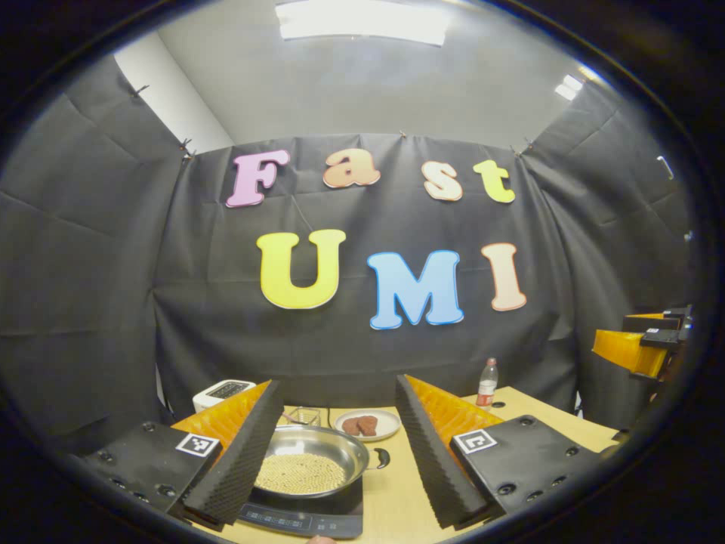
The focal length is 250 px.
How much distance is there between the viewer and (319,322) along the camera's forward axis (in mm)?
865

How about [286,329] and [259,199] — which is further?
[259,199]

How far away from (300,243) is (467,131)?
2431 millimetres

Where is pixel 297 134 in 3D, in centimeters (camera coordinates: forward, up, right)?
(235.1, 186.6, -71.6)

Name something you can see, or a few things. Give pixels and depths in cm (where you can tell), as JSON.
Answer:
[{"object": "pot", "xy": [313, 457], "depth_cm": 40.1}, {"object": "light panel", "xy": [363, 21]}, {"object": "induction cooktop", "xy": [302, 515]}]

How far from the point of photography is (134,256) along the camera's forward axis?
0.667 meters

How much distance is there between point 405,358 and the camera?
0.843m

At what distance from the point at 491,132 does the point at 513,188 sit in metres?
1.602

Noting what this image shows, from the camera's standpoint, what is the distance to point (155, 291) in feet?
2.632

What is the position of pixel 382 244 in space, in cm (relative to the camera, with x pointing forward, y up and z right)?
(95.7, 12.5, 8.1)

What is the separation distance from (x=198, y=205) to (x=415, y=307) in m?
1.137

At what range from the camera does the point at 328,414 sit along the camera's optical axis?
72.9 centimetres

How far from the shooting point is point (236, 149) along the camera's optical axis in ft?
3.537

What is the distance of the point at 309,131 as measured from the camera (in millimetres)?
2321

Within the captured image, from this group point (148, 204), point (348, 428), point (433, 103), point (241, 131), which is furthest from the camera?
point (241, 131)

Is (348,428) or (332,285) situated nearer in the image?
(348,428)

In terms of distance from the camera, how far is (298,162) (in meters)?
1.053

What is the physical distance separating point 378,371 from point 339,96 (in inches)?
106.23
